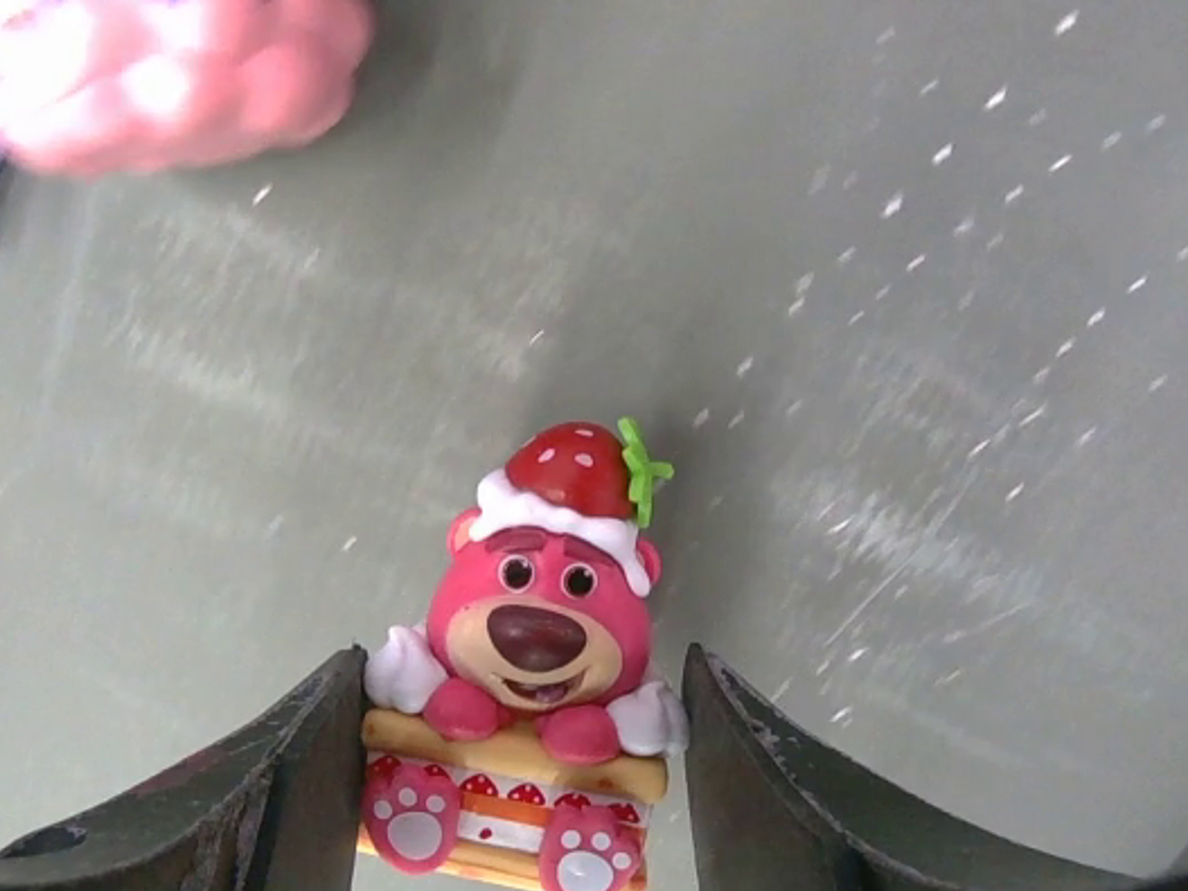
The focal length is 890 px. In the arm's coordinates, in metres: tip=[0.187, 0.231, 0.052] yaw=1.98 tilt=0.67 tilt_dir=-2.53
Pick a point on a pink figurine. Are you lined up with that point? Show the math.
Pink figurine: at (86, 89)
Going straight down, the gripper lands at: (532, 668)
Gap right in the picture: about -0.060 m
Gap up in the picture: about 0.087 m
Picture right, in the arm's axes = (cos(yaw), sin(yaw)) = (cos(1.98), sin(1.98)) = (-0.398, 0.917)
Picture up, in the arm's axes = (-sin(yaw), cos(yaw)) = (-0.917, -0.398)
Move = gap right * picture right + gap up * picture up = -0.060 * (-0.398, 0.917) + 0.087 * (-0.917, -0.398) = (-0.056, -0.090) m
New position = tip + move = (0.187, 0.231) + (-0.056, -0.090) = (0.131, 0.141) m
Distance to move = sqrt((-0.056)^2 + (-0.090)^2) = 0.106 m
Lined up (within 0.02 m)? 0.106 >= 0.02, so no
